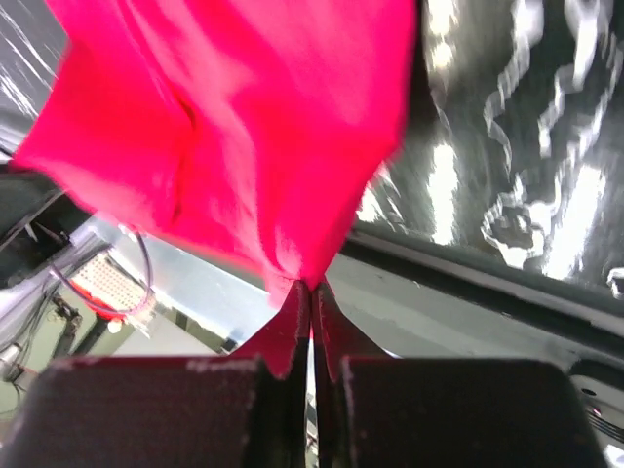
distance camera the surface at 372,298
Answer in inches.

10.6

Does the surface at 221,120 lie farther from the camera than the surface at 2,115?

No.

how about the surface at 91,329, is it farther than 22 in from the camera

Yes.

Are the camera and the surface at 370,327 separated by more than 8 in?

Yes.

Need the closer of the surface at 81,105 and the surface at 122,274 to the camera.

surface at 81,105

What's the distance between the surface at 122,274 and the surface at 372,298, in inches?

38.1

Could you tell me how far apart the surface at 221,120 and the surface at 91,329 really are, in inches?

57.6

